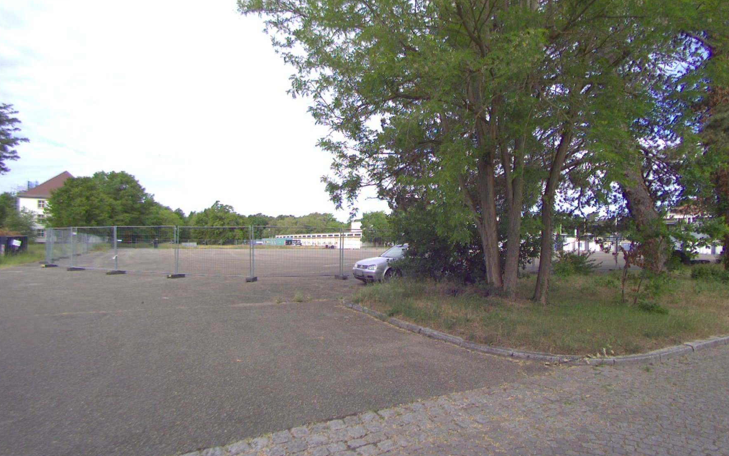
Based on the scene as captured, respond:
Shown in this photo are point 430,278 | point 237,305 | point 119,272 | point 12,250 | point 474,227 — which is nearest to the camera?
point 237,305

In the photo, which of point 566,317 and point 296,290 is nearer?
point 566,317

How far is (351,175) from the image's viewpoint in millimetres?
11705

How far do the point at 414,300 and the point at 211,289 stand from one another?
20.8ft

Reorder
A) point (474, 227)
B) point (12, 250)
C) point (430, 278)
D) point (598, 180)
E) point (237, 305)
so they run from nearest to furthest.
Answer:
point (598, 180)
point (237, 305)
point (474, 227)
point (430, 278)
point (12, 250)

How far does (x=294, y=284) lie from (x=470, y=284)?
594 centimetres

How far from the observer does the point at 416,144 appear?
959 centimetres

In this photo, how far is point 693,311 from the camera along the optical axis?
314 inches

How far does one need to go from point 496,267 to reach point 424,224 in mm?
2349

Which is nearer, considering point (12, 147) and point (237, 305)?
point (237, 305)

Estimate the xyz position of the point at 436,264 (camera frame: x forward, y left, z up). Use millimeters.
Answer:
(10942, -1939, -944)

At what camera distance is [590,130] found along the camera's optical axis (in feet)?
15.9

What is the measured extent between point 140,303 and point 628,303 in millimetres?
10662

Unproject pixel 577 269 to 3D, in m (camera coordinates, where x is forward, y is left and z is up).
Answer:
(17.03, -9.01, -1.69)

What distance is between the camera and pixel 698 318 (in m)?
7.39

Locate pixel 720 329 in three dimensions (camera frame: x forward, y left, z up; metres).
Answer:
(7.15, -6.33, -1.74)

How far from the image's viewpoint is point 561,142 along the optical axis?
911 centimetres

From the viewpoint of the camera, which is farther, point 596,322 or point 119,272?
point 119,272

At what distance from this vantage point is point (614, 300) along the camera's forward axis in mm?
8638

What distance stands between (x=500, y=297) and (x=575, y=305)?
150 centimetres

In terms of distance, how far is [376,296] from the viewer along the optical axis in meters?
9.30

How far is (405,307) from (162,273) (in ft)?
39.8

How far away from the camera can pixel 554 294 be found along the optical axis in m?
10.6
